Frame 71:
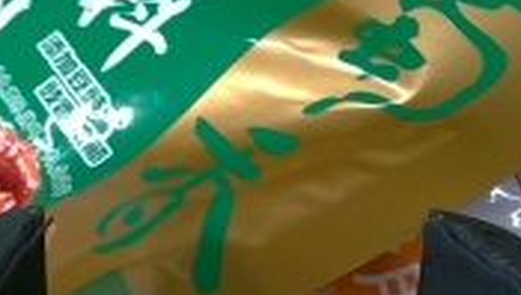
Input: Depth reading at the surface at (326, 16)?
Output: 13.9 centimeters
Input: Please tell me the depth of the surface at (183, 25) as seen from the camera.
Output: 14.8 centimeters
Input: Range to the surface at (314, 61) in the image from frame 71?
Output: 13.5 centimeters
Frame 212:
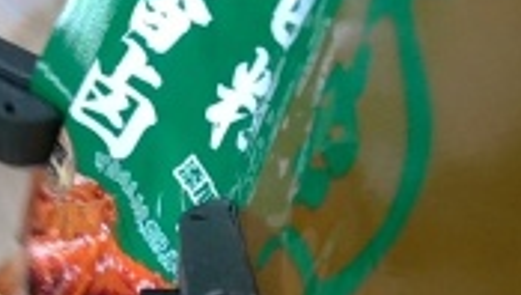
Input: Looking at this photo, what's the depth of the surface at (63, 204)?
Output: 15.3 centimeters
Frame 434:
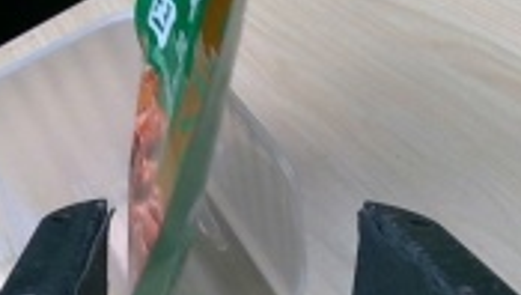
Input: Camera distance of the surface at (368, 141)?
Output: 32.9 centimeters
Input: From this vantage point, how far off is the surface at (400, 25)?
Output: 38.4 centimeters
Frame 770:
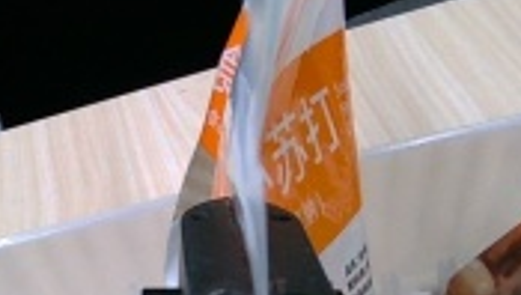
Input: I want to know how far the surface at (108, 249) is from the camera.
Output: 23.1 centimeters
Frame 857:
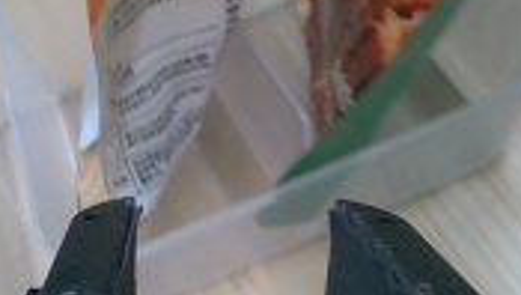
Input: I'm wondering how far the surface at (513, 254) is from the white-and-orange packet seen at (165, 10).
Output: 13.9 centimeters
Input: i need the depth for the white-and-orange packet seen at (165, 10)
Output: 19.8 centimeters
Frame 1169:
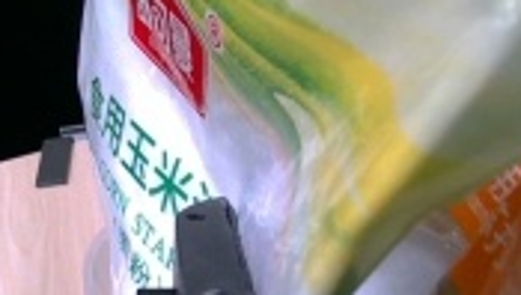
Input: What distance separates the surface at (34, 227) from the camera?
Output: 38.0 centimeters
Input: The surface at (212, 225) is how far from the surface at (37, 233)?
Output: 31.1 centimeters
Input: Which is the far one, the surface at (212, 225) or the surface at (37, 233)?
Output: the surface at (37, 233)
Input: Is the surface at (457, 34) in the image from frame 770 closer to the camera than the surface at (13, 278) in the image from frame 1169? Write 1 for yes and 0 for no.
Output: 0
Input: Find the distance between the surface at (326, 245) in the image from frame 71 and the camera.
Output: 11.9 centimeters
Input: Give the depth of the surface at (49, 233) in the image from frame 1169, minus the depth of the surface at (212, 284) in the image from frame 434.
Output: 8.9 centimeters
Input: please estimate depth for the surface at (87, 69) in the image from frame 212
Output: 15.6 centimeters
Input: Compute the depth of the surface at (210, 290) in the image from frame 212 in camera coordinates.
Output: 8.2 centimeters
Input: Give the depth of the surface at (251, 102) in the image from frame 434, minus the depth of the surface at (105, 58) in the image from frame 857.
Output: 18.5 centimeters
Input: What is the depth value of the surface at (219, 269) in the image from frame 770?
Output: 8.6 centimeters
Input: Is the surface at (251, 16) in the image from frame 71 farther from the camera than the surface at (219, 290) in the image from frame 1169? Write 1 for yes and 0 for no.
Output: 1
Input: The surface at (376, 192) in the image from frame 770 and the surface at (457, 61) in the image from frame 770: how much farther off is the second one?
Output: 14.9 centimeters
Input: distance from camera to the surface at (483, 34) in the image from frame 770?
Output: 41.0 centimeters
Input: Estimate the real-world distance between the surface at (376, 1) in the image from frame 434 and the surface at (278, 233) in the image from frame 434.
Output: 20.3 centimeters
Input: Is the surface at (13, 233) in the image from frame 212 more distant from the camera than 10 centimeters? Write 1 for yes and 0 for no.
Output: 1
